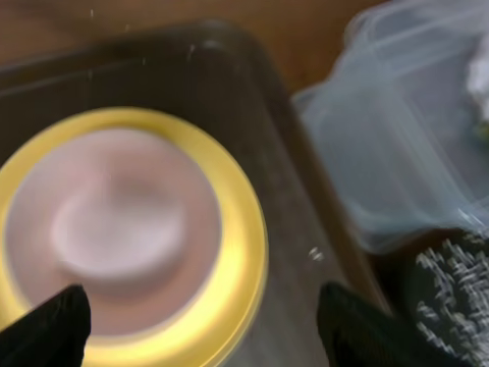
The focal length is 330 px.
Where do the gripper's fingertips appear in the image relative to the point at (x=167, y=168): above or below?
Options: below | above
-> below
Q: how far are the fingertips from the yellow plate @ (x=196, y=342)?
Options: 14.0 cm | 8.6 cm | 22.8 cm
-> 14.0 cm
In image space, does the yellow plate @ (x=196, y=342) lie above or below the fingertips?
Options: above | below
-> below
